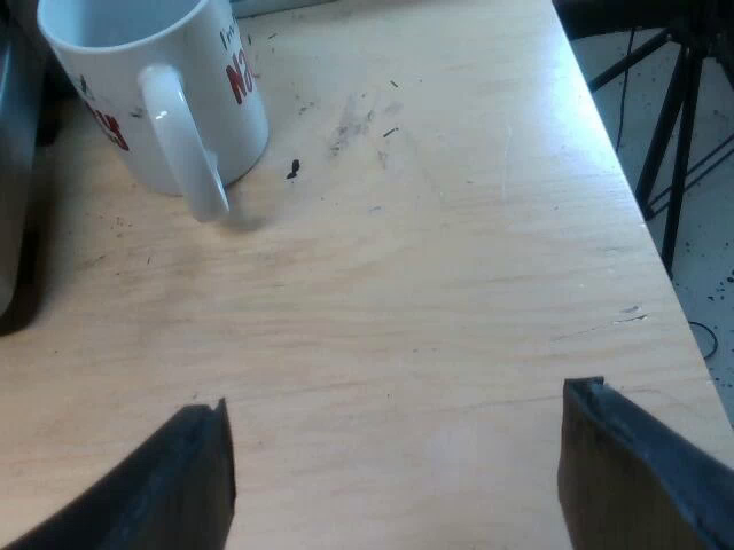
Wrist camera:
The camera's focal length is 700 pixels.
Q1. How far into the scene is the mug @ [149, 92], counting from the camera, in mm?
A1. About 295 millimetres

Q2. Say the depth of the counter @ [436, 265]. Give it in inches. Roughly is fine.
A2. About 13 inches

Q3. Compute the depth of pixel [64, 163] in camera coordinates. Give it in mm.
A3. About 394 millimetres

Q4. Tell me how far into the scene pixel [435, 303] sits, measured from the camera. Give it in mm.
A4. About 322 millimetres

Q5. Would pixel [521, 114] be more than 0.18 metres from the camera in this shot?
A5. Yes

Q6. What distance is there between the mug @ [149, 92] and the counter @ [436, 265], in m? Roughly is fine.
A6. About 0.15 metres

